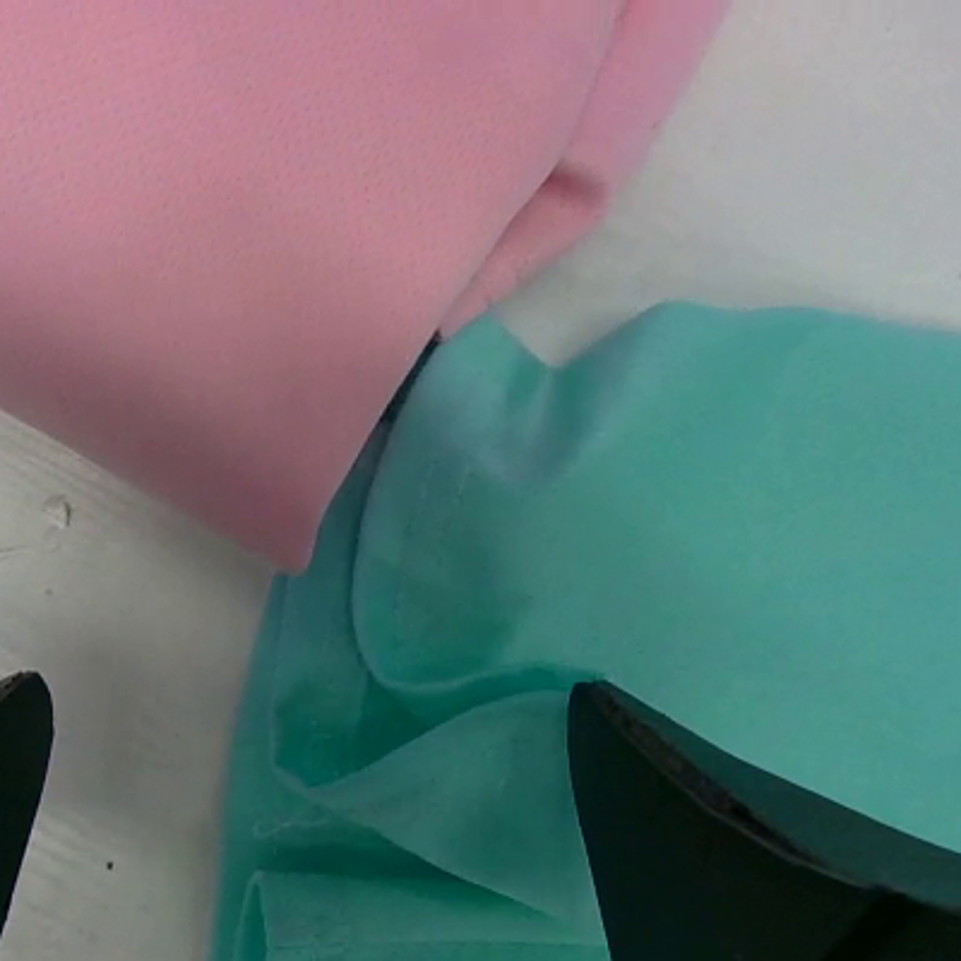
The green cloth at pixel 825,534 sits 4.2 inches from the gripper's fingertips.
